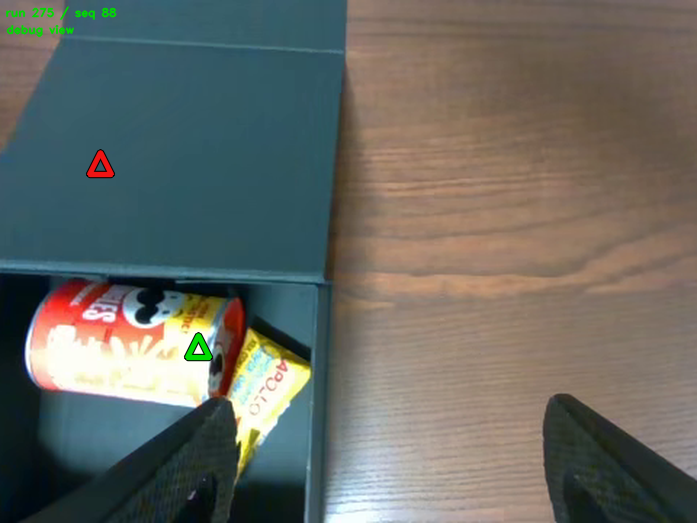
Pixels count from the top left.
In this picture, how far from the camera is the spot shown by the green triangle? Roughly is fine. approx. 268 millimeters
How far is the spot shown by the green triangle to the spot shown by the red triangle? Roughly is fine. approx. 128 millimeters
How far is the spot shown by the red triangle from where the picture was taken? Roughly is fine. approx. 294 millimeters
